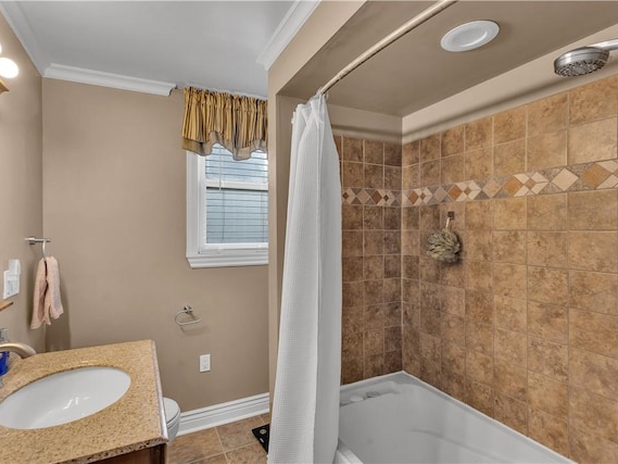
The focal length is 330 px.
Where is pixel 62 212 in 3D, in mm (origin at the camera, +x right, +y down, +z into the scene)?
(-1486, -118, 1907)

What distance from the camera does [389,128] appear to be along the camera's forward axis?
7.13 ft

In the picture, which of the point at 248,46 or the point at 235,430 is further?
the point at 235,430

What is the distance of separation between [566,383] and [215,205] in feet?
7.03

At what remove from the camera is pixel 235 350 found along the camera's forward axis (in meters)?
2.37

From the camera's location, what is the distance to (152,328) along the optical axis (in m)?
2.12

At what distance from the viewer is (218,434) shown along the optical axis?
2.17 m

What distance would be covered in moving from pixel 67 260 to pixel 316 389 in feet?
5.43

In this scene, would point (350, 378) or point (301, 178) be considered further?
point (350, 378)

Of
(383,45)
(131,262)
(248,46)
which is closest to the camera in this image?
(383,45)

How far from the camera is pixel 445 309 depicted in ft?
6.33

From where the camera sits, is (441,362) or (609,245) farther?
(441,362)

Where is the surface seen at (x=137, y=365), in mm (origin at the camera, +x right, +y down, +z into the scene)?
(-729, 565, 1354)

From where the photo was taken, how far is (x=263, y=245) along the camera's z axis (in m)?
2.45

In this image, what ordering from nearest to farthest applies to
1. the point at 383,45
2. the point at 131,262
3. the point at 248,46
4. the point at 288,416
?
the point at 383,45
the point at 288,416
the point at 248,46
the point at 131,262

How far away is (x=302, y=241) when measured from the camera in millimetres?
1421

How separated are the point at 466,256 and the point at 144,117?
7.07ft

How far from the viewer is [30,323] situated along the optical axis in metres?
1.67

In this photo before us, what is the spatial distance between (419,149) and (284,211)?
989 mm

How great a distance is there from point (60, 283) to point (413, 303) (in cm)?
217

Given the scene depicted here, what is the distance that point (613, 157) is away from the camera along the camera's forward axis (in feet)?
4.18

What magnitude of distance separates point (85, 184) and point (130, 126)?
462mm

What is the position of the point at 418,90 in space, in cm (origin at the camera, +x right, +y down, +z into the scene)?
(61, -79, 183)
